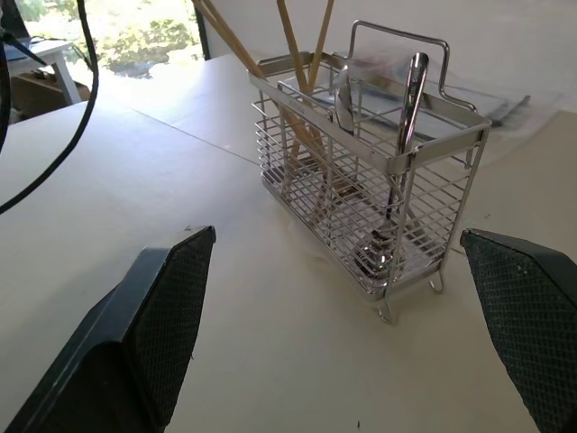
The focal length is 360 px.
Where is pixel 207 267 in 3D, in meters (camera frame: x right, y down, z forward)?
(-0.021, 0.014, 0.098)

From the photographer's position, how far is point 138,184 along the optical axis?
1.495ft

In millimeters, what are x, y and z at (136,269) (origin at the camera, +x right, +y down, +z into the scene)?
(-30, 11, 71)

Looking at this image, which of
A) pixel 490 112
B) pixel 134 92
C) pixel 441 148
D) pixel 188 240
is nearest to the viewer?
pixel 188 240

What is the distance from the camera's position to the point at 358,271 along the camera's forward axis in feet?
0.948

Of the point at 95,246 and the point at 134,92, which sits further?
the point at 134,92

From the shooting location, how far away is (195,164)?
48.6cm

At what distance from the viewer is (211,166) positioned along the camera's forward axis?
47.9cm

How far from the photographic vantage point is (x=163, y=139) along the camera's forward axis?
1.812ft

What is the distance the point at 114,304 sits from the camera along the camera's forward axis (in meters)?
0.063

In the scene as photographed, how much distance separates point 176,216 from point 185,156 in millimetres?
142

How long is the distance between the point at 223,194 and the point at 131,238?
4.47 inches

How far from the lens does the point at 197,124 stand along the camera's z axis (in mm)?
589

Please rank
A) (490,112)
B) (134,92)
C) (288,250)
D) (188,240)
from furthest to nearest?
(134,92) → (490,112) → (288,250) → (188,240)

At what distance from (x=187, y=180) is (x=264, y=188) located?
10.6 centimetres

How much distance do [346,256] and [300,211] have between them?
91 millimetres

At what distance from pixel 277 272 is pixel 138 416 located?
0.253 meters

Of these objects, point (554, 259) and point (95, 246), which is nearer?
point (554, 259)

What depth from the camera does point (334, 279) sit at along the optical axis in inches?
11.93

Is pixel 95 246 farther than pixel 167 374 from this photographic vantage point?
Yes

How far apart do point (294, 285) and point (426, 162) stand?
154mm

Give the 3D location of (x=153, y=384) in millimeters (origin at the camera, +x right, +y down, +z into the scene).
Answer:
(-23, 30, 64)

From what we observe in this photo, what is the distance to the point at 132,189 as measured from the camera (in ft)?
1.459
